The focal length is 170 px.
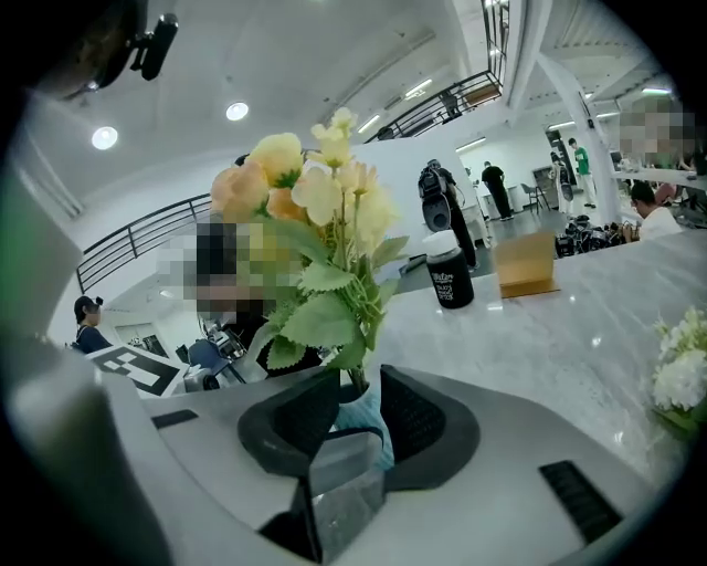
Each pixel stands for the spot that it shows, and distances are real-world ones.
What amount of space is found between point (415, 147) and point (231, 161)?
4.605 m

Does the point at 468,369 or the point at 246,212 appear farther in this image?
the point at 468,369

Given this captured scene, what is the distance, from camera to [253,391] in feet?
0.202

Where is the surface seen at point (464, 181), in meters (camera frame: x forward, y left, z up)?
(2.338, -1.845, 1.800)

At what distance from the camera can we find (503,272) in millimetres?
278

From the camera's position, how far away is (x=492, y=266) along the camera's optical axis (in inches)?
70.46

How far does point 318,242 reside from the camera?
3.91 inches

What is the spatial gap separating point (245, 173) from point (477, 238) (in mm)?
3202

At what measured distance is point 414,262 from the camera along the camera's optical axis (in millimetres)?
3205

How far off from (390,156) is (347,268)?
3742 millimetres

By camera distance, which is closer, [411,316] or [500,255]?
[500,255]

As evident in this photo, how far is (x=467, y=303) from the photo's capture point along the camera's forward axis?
1.047 feet

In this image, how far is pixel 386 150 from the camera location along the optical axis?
2773 mm

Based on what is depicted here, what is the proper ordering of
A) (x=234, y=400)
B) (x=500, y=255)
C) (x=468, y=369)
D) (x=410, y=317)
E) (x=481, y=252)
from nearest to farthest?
(x=234, y=400)
(x=468, y=369)
(x=500, y=255)
(x=410, y=317)
(x=481, y=252)

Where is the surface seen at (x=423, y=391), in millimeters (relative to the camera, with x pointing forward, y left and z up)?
(64, -29, -47)

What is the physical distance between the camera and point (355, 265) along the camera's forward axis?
3.96 inches

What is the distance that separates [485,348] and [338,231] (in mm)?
263

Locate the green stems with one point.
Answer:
(356, 376)
